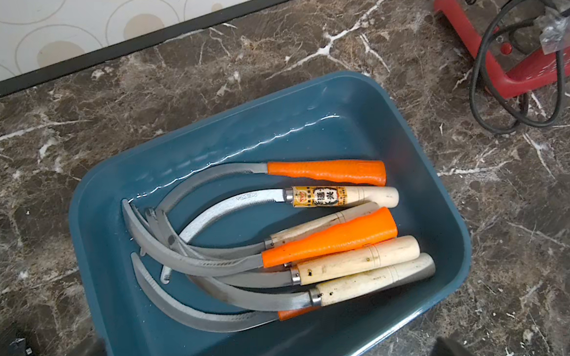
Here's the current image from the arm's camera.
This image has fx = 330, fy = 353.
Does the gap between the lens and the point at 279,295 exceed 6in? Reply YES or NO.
YES.
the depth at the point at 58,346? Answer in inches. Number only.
12.4
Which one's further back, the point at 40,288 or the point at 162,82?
point at 162,82
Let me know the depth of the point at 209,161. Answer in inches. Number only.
15.1
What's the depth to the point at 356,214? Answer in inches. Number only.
14.5
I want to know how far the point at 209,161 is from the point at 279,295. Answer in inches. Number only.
6.3
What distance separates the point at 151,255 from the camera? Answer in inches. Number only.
13.3
